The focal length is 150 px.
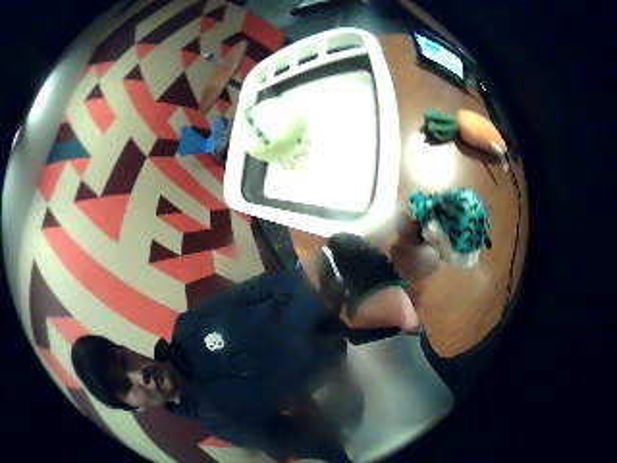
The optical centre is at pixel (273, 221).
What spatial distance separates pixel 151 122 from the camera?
4.418ft

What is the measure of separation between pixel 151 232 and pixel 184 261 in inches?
15.42

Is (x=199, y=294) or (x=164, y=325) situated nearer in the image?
(x=164, y=325)

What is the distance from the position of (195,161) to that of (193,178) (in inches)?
14.15

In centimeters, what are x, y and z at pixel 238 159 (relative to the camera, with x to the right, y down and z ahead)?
(-7.6, -13.4, 30.4)

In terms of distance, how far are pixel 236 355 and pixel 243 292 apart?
0.20 m

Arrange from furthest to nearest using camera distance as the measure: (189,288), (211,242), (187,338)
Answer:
(211,242) → (189,288) → (187,338)

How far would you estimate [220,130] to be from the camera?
1347 mm

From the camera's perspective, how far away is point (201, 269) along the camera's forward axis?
3.698 feet

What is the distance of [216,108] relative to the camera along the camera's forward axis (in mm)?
1778

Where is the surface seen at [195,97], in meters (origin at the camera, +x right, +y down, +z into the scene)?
(-1.057, -1.686, 1.492)

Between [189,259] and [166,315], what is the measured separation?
489 millimetres

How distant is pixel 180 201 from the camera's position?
4.684 feet

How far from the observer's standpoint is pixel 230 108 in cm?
189.4

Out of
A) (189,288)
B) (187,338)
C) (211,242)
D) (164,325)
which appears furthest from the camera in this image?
(211,242)

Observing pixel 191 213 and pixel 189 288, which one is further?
pixel 191 213

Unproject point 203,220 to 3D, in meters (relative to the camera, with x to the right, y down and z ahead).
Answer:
(-0.737, -0.004, 1.483)

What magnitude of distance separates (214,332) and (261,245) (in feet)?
4.71

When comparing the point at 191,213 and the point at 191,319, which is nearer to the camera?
the point at 191,319

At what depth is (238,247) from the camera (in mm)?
1524

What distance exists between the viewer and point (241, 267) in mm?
1381

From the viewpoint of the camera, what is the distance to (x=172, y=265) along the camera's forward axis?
99.4 centimetres

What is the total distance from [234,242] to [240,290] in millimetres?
1126
